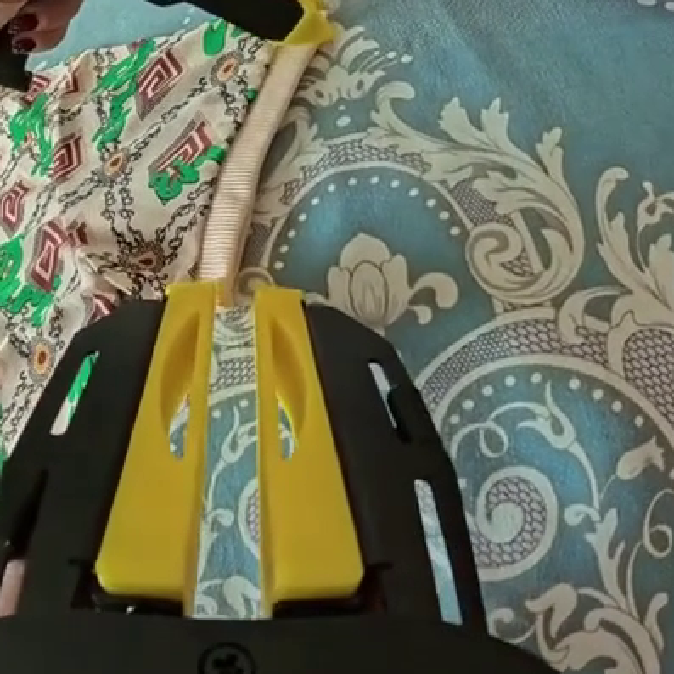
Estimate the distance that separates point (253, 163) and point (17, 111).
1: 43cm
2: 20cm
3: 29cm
3
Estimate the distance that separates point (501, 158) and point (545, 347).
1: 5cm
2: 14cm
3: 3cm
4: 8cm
4
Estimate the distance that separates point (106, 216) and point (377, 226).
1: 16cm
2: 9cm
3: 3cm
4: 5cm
1
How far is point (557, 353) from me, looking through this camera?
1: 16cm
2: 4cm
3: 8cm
1
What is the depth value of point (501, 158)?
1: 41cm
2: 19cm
2
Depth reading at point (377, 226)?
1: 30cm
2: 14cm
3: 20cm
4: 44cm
3
